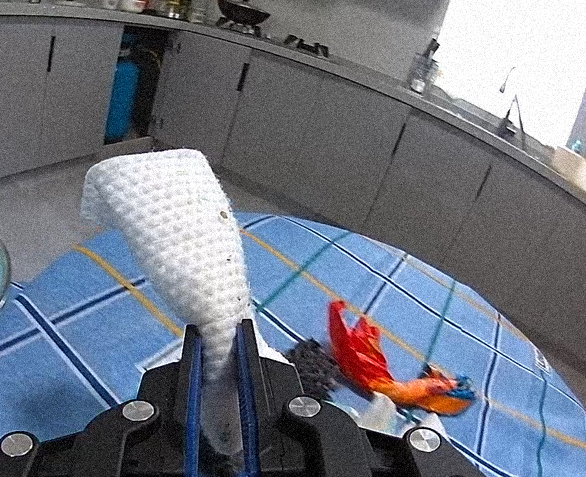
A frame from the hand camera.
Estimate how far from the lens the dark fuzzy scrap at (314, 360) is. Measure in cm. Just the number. 25.9
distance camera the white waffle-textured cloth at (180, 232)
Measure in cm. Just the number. 11.9
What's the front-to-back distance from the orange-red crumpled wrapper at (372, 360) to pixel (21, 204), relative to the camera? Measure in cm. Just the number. 99.3
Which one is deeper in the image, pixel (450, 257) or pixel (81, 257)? pixel (450, 257)
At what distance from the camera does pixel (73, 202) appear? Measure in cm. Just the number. 143.6
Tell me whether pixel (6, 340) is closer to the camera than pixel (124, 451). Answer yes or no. no
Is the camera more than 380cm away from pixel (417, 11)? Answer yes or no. no
